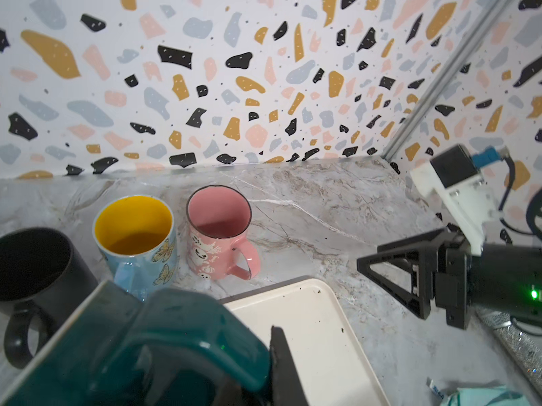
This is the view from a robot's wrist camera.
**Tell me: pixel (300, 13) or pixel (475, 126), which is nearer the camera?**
Of the two, pixel (300, 13) and pixel (475, 126), the one nearest the camera is pixel (300, 13).

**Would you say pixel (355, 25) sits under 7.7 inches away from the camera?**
no

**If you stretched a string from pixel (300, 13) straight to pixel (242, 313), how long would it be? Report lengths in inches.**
The actual distance between pixel (300, 13) and pixel (242, 313) is close to 18.7 inches.

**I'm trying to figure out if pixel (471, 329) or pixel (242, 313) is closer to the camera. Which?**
Of pixel (242, 313) and pixel (471, 329), the one nearer the lens is pixel (242, 313).

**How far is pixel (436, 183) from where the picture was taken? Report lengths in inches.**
Seen from the camera, pixel (436, 183) lies at a depth of 8.9 inches.

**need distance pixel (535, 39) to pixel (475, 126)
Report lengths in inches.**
The real-world distance between pixel (535, 39) and pixel (475, 126) is approximately 6.8 inches.

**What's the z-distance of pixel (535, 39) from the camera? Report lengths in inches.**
Measured from the camera, pixel (535, 39) is 20.5 inches away.

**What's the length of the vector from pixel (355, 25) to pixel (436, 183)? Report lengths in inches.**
distance from pixel (355, 25) to pixel (436, 183) is roughly 15.2 inches

